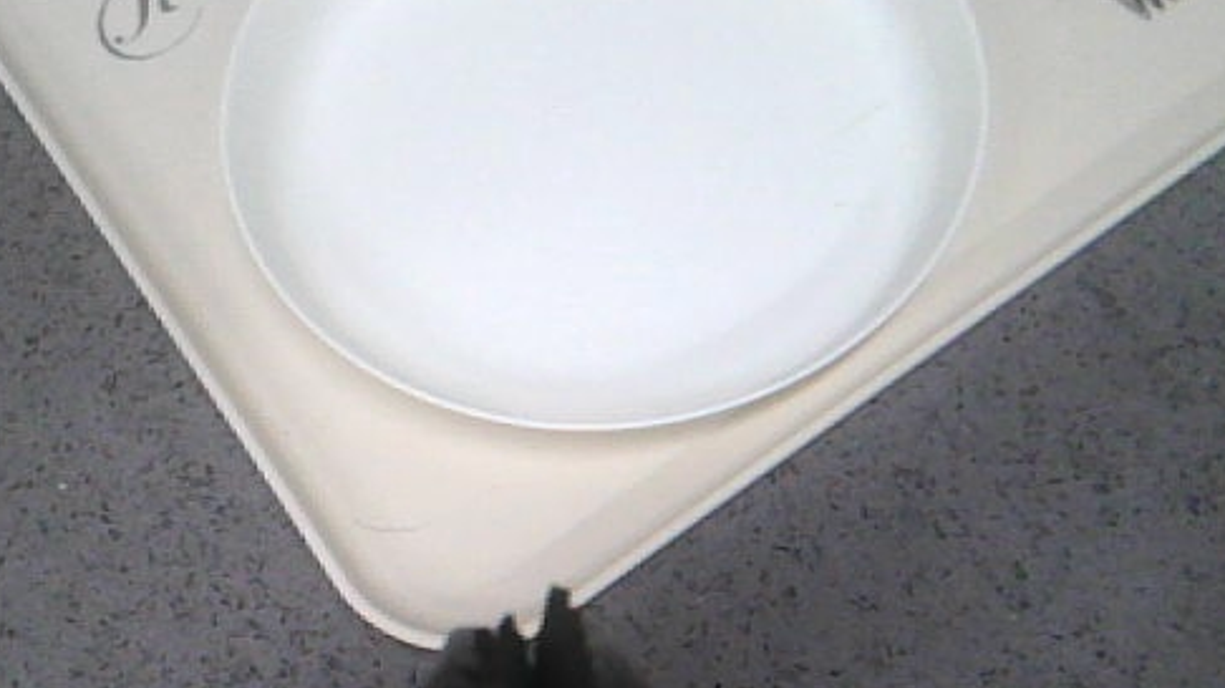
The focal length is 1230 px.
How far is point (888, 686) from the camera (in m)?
0.258
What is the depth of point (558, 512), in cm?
27.9
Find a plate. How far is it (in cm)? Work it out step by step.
Position in the image: (591, 154)
Opposite edges: (225, 156), (979, 156)
Size in the image = 979 − 225 = 754 px
Actual size ≈ 18.0 cm
Distance from the camera = focal length × actual size / size in the image = 1230 × 18.0 / 754 = 29.4 cm
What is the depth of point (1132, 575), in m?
0.263
